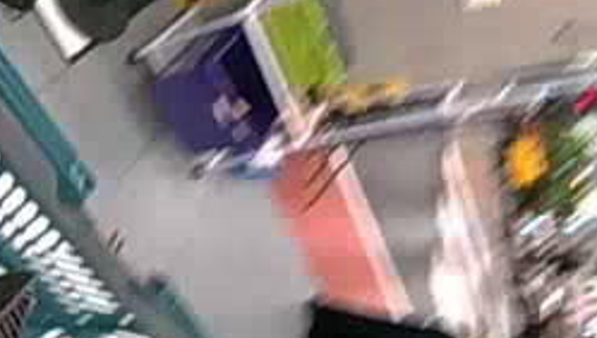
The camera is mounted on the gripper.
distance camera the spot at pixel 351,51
Roughly 2005 millimetres.

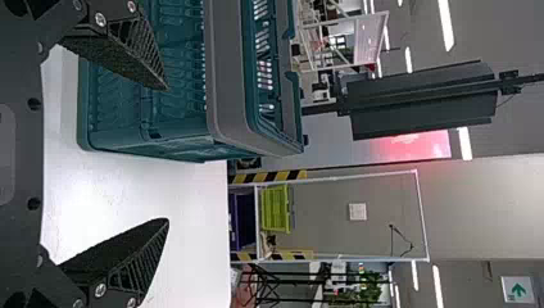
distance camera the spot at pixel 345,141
Roughly 2251 millimetres.

